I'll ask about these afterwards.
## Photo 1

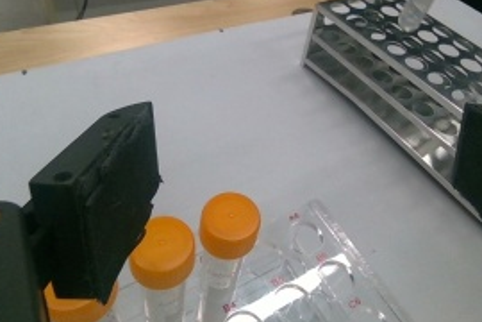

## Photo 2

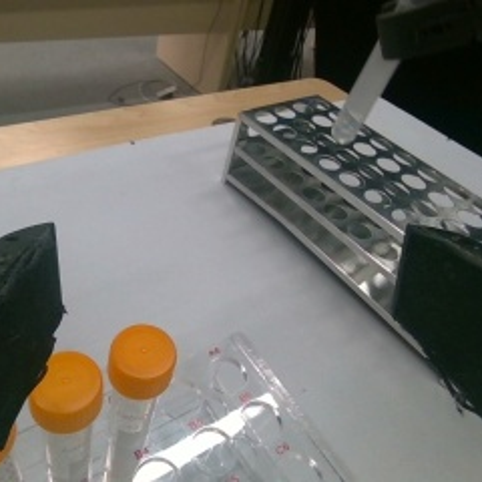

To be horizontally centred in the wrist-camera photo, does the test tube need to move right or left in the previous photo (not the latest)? right
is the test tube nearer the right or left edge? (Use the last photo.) left
